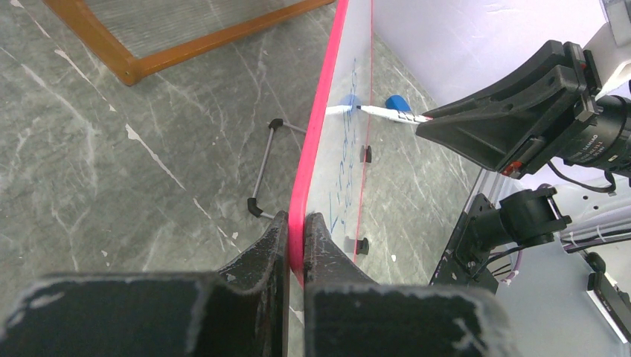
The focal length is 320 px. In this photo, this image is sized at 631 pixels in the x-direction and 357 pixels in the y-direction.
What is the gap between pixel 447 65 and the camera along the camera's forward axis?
0.753 m

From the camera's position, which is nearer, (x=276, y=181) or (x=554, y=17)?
(x=276, y=181)

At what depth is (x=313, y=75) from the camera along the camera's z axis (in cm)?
56.5

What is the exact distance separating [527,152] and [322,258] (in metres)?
0.253

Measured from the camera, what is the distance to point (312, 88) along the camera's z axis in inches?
21.57

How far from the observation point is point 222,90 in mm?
449

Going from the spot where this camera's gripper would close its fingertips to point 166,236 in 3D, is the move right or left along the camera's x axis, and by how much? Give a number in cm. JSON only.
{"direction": "left", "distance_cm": 14.9}

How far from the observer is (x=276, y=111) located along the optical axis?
1.587 ft

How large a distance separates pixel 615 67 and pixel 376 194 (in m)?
0.340

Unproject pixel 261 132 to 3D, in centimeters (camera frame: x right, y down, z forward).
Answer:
(-7.5, -6.7, 45.3)

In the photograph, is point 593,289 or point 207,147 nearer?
point 207,147

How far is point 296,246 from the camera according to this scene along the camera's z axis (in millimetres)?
101

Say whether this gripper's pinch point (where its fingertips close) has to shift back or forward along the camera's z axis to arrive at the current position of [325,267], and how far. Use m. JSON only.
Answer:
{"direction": "back", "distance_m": 0.066}

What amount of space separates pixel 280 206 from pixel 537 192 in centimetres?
40.4

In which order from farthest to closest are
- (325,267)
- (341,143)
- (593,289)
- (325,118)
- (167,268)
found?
(593,289)
(167,268)
(341,143)
(325,118)
(325,267)

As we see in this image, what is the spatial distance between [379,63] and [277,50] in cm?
25.5

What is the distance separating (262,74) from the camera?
0.502 meters

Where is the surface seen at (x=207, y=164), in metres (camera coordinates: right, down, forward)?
(-0.130, -0.019, 0.391)

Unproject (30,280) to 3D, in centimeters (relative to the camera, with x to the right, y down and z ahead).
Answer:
(-23.9, 8.4, 26.6)

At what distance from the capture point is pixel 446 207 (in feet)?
1.978

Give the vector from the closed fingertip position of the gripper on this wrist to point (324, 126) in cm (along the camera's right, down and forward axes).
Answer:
(1.1, -4.4, 0.5)

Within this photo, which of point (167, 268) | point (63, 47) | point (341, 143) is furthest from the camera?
point (63, 47)

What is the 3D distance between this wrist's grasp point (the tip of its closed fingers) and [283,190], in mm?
285

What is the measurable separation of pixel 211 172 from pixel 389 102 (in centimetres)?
39.3

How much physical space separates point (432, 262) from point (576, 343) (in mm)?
402

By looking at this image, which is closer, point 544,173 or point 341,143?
point 341,143

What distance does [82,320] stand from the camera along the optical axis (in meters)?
0.031
